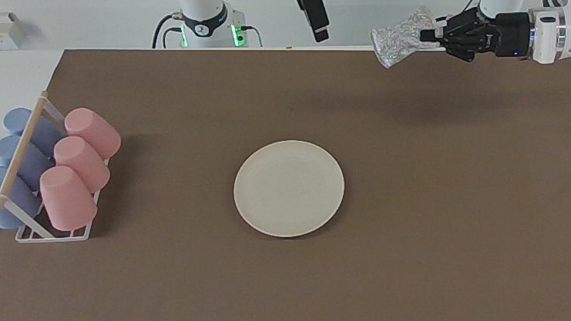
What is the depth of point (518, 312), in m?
0.861
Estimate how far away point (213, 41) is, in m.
1.325
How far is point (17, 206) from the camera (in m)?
0.841
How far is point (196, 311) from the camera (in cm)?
85.4
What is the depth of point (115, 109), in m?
1.118
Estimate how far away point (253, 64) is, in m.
1.213
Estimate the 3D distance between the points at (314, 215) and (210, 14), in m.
0.644
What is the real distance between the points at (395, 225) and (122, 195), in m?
0.572
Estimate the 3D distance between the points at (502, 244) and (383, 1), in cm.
124.4
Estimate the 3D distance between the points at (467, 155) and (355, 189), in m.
0.268
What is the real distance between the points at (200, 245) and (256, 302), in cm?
16.3
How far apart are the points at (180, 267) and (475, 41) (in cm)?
68.0
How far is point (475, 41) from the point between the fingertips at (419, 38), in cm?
9.6
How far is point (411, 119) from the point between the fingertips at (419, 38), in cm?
31.4
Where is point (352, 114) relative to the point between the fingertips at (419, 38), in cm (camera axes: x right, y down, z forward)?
-11.8, 11.7, 29.7
